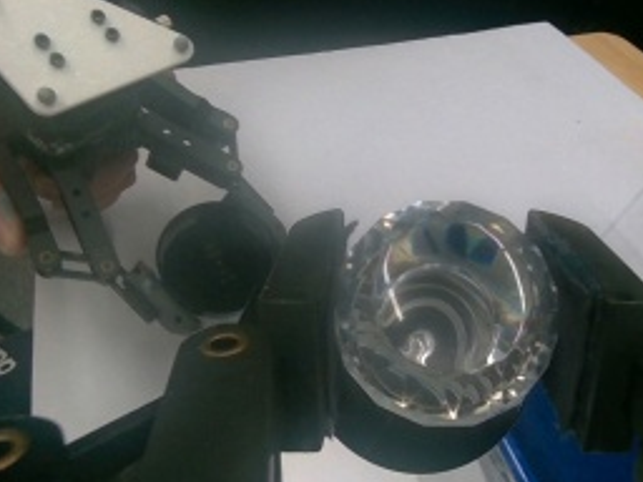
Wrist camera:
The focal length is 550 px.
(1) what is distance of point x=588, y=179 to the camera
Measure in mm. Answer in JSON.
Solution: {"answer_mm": 388}
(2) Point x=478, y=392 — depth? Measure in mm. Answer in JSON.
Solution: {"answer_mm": 79}
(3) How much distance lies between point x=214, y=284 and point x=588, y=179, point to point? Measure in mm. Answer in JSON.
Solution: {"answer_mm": 290}
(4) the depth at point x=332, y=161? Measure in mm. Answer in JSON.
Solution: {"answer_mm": 402}
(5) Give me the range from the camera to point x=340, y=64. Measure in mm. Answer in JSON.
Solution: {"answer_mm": 494}
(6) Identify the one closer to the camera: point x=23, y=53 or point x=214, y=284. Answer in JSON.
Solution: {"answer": "point x=23, y=53"}
